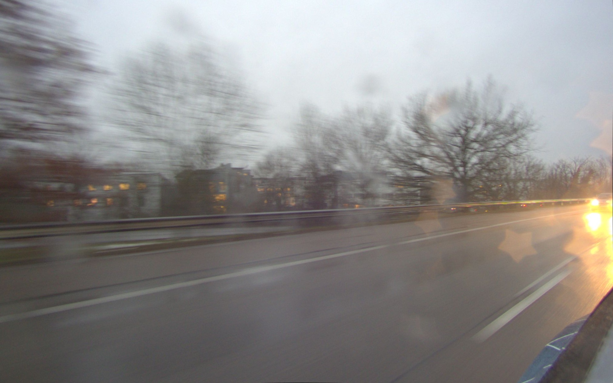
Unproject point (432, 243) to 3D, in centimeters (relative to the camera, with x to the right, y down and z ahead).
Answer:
(370, 151, 901)

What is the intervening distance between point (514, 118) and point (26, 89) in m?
32.9

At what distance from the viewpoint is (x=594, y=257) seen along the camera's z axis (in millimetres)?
7104

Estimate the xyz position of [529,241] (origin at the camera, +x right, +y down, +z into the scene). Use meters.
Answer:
(6.56, 1.49, 9.14)

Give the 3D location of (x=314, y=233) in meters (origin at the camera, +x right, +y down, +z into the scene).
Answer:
(0.42, 1.52, 10.88)

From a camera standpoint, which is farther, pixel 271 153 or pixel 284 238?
pixel 271 153

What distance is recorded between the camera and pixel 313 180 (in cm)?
2141

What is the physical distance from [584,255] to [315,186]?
1520cm

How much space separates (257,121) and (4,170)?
8.92 metres

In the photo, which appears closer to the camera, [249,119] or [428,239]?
[428,239]

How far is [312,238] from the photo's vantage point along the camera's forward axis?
9.89 m

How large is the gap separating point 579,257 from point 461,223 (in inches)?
290

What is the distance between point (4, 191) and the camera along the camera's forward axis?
12.5m

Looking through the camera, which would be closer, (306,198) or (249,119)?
(249,119)

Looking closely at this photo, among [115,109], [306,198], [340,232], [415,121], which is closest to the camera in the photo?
[340,232]

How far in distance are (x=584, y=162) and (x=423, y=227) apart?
75.4m

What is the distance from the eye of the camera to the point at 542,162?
4099 cm

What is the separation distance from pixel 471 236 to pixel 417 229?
2.23m

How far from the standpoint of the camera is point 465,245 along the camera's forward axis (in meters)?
8.49

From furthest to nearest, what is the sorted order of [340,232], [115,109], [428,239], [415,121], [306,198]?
[415,121]
[306,198]
[115,109]
[340,232]
[428,239]

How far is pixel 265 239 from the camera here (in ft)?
31.5

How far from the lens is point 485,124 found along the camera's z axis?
2533 cm

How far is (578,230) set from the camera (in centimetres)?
1175
